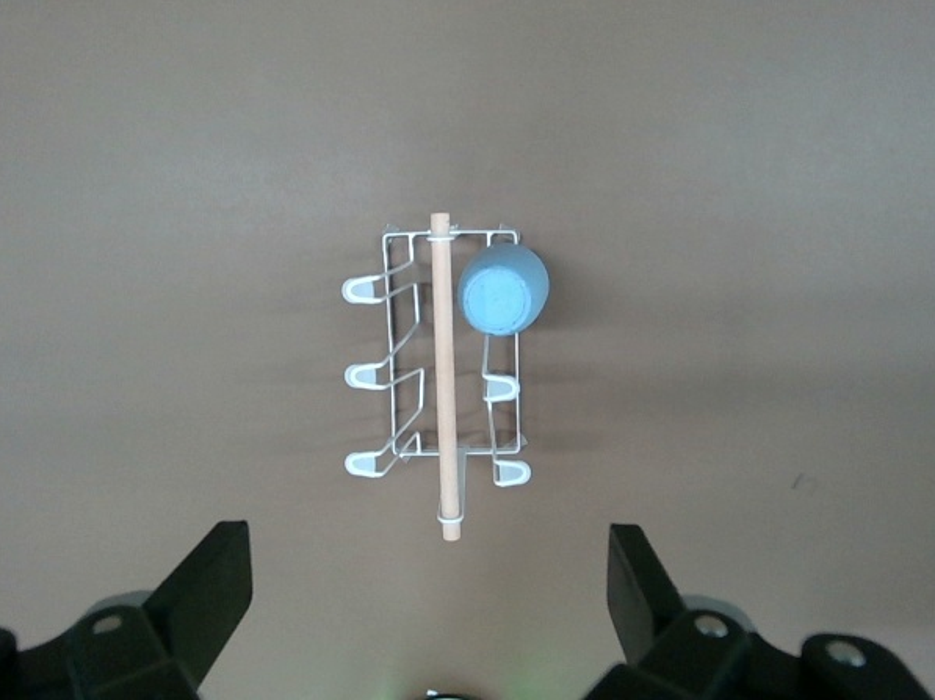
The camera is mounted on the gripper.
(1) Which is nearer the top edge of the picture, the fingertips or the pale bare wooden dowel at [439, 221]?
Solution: the pale bare wooden dowel at [439, 221]
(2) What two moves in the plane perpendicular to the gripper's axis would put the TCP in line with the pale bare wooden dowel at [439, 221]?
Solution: 10 mm left; 116 mm up
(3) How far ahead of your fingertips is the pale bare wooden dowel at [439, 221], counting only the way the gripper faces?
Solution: 278 mm
